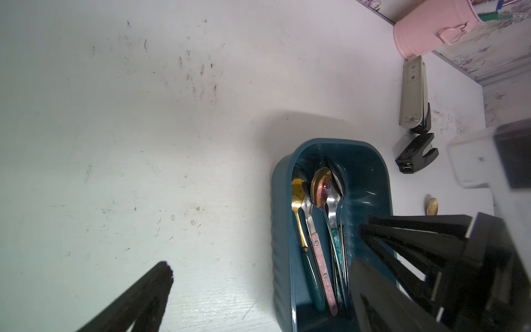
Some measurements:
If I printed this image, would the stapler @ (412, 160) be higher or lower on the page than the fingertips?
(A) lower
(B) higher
(B)

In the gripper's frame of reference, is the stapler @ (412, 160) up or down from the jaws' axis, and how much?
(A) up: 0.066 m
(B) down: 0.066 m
(B)

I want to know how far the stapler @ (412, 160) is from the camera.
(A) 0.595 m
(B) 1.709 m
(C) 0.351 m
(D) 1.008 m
(C)

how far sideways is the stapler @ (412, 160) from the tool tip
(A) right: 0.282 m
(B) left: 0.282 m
(A)

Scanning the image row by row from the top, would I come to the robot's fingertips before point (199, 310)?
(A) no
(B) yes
(B)

